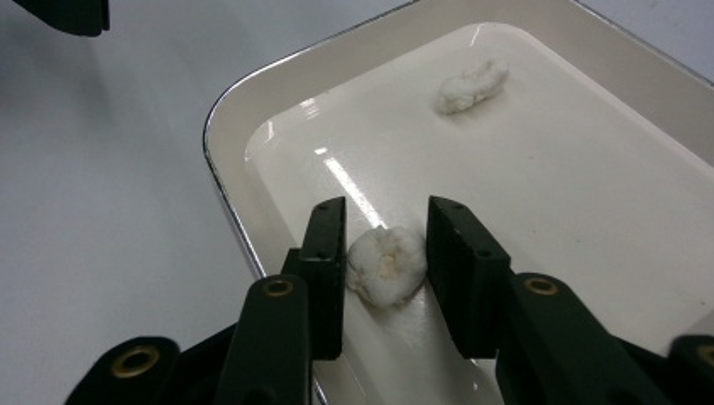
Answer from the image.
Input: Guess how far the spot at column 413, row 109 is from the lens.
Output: 5.6 inches
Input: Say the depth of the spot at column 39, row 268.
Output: 4.8 inches
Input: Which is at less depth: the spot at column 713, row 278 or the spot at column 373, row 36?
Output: The spot at column 713, row 278
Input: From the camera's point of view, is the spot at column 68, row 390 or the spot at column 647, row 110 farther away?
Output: The spot at column 647, row 110
